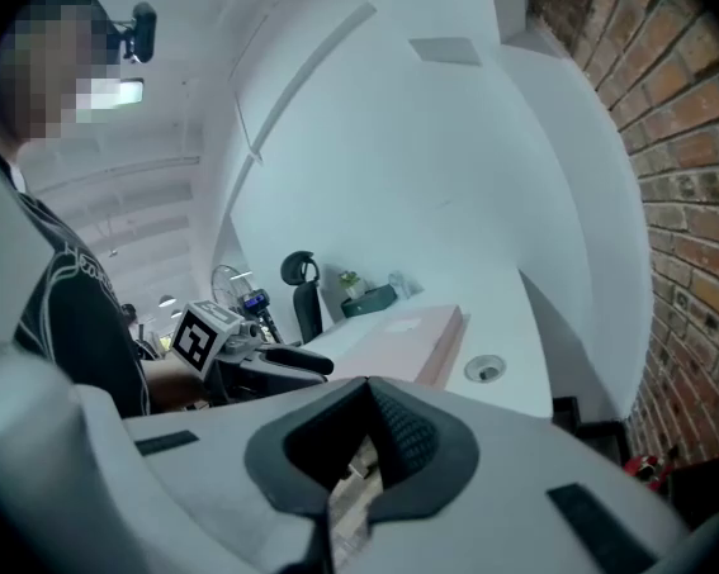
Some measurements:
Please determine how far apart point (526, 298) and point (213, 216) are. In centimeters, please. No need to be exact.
303
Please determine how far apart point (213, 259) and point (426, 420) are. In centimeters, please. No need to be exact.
373
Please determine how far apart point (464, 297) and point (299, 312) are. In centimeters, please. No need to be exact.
62
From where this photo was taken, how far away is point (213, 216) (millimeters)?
2089
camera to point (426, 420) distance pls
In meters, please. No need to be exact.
0.07
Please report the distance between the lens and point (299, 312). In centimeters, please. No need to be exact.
78
